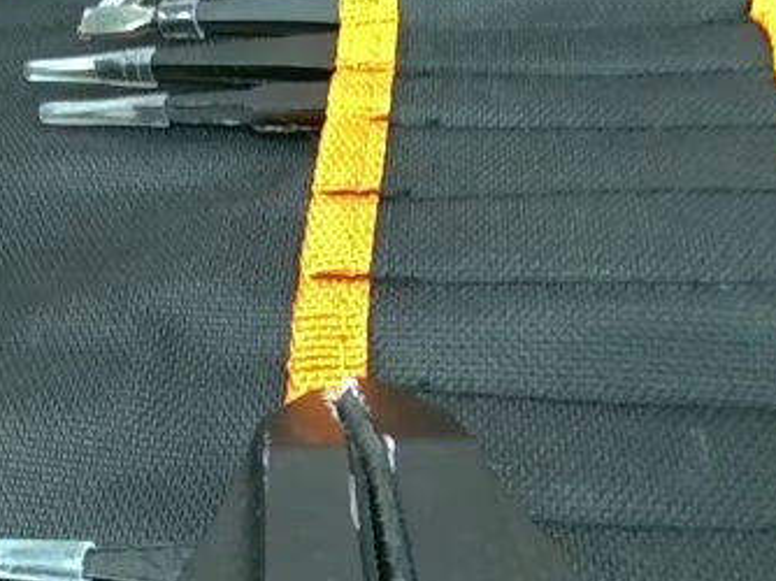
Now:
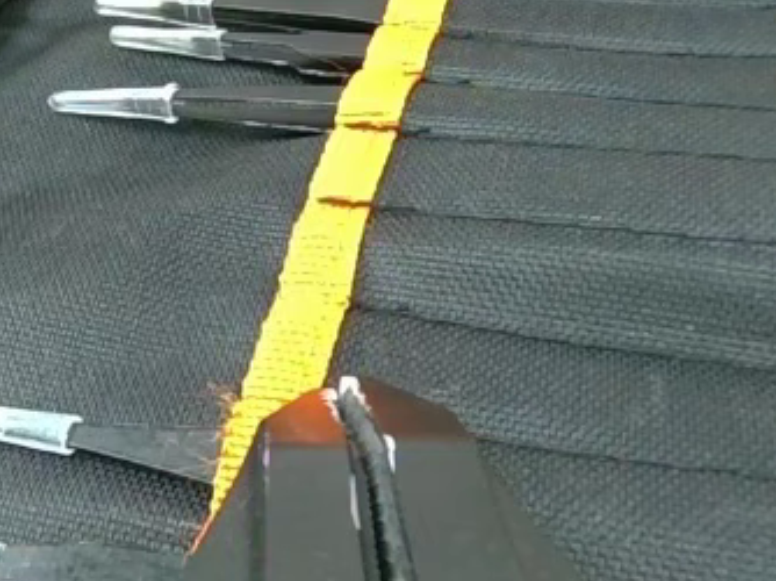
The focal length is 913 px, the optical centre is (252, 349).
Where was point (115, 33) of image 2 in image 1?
[44, 110]
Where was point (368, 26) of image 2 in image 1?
[321, 72]
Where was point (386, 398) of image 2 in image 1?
on the gripper
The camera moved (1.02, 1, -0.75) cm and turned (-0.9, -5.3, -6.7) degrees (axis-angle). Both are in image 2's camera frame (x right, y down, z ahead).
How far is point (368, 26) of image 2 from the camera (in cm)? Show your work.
In image 1: (321, 72)
Lens distortion: small
With the camera's turn undone = (321, 72) rotated by (0.9, 5.3, 6.7) degrees = (441, 68)
Disparity in x = 441 - 368 = 73 px
Pixels from centre = 441 - 252 = 189 px
Depth = (focal length · move right - pixels from centre · move ahead) / disparity = (913 · 1.02 - 189 · (-0.75)) / 73 = (931.26 - (-141.75)) / 73 = 1073.01 / 73 = 14.7 cm
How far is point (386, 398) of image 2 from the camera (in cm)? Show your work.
In image 1: it moves with the camera, so can't triangulate
Estimated depth ≈ 9.8 cm
